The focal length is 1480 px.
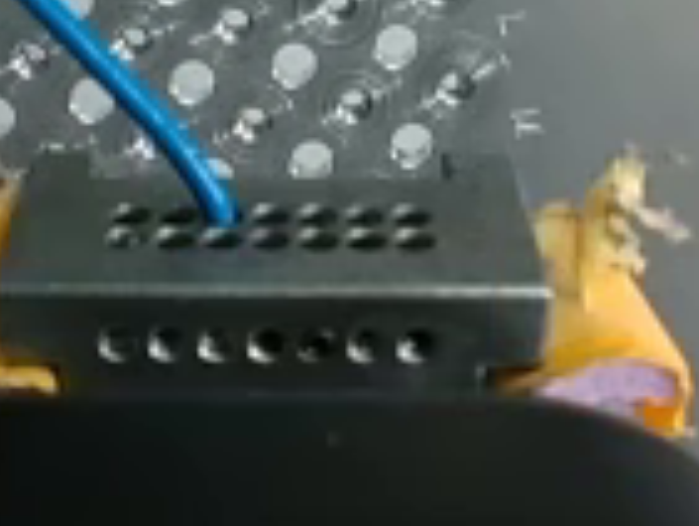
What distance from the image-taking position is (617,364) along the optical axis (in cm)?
12.5

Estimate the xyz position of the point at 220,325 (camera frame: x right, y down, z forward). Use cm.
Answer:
(-1.0, 0.5, 11.9)

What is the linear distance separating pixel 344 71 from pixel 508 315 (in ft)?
0.57

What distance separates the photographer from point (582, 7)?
28.5 centimetres

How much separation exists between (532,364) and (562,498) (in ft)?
0.13

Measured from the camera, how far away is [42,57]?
0.935 ft

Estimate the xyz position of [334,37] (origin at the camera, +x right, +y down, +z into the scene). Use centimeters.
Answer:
(-0.3, -4.4, 28.5)

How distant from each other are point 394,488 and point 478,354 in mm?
39

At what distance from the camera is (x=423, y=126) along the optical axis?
0.960 feet

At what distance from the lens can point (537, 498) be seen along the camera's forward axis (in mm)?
84

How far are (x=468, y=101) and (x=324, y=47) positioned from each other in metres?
0.03

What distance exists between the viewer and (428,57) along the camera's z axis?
287mm

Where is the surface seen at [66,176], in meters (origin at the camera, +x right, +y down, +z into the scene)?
(-0.025, -0.008, 0.130)

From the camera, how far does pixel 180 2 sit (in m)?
0.28

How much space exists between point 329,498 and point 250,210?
46 millimetres

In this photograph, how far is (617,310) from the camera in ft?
0.42

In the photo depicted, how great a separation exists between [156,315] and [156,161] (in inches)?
6.91

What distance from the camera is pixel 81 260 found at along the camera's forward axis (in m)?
0.12
